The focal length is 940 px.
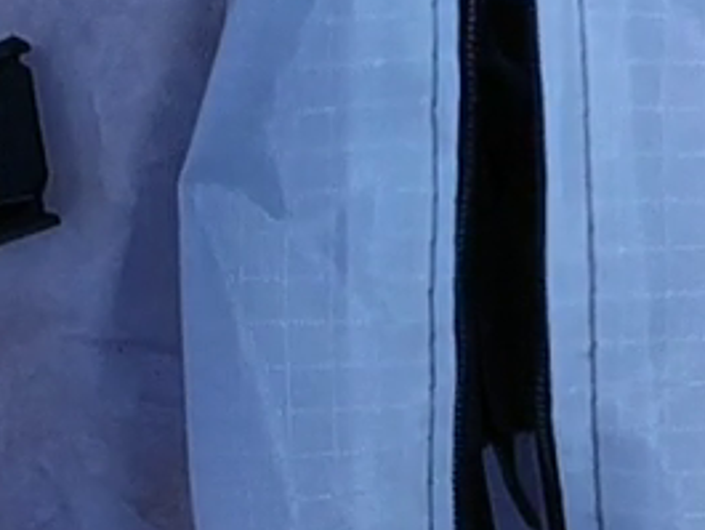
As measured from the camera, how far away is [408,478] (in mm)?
114

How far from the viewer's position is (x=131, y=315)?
0.743 ft

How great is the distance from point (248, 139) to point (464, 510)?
0.174 ft

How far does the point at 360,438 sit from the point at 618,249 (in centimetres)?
3.8

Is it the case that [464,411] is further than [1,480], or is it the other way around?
[1,480]

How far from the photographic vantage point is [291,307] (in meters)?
0.113

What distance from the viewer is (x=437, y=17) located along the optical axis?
4.00 inches

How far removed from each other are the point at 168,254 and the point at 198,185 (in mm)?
112

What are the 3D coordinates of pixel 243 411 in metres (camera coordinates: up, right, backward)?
(-0.018, -0.014, -0.117)

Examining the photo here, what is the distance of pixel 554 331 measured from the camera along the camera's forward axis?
0.104m

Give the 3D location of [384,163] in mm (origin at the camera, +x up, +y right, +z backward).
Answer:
(12, 4, -107)

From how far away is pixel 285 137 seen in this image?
0.357 feet

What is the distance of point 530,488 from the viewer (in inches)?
4.49

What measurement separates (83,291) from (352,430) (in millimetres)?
135

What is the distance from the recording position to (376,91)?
0.345ft

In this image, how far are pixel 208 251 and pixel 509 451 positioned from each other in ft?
0.147

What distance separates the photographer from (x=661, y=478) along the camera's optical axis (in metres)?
0.108

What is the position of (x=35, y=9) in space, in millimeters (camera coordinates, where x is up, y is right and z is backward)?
(67, -87, -238)

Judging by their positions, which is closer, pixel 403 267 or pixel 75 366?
pixel 403 267

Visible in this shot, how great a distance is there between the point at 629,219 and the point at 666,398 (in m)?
0.022

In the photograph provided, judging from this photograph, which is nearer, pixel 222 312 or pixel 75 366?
pixel 222 312
